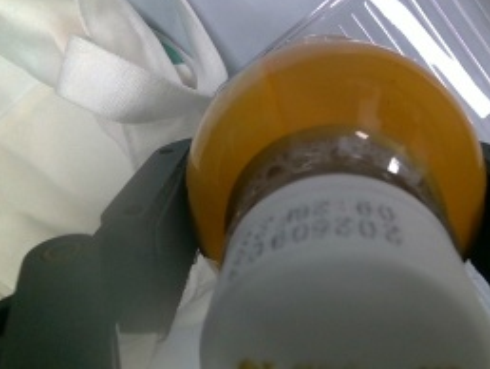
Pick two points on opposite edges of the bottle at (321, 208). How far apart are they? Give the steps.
True span ≈ 6.0 cm
Edge pixels: (194, 216), (484, 198)
Span in pixels = sqrt((484 - 194)^2 + (216 - 198)^2) = 291 px
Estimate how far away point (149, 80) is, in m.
0.161
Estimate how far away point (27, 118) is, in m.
0.284
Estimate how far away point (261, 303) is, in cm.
5.4
